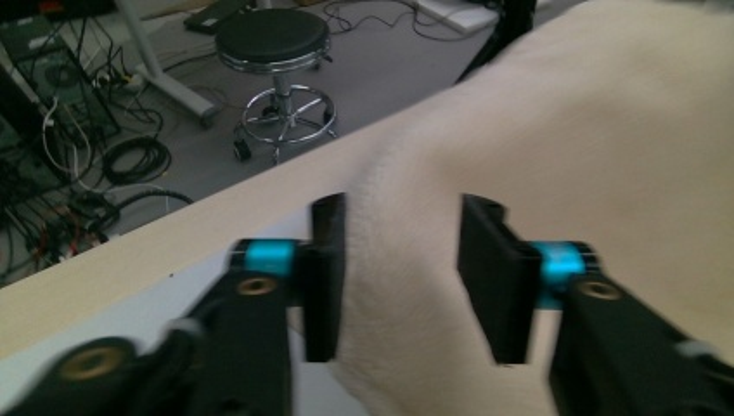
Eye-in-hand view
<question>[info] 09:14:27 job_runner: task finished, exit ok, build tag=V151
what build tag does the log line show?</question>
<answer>V151</answer>
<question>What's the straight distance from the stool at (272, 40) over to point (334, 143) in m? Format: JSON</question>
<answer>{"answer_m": 0.754}</answer>
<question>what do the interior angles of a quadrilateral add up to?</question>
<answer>they add up to 360 degrees.</answer>
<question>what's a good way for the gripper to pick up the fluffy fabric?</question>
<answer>pinch a fold and lift gently</answer>
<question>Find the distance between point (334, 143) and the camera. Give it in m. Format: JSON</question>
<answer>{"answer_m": 0.406}</answer>
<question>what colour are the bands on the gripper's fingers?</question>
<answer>they're bright blue, close to turquoise.</answer>
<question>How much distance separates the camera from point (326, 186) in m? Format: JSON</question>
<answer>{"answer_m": 0.351}</answer>
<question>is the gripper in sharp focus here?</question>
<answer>no, the gripper looks blurry up close.</answer>
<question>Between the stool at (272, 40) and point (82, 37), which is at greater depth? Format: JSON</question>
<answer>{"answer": "point (82, 37)"}</answer>
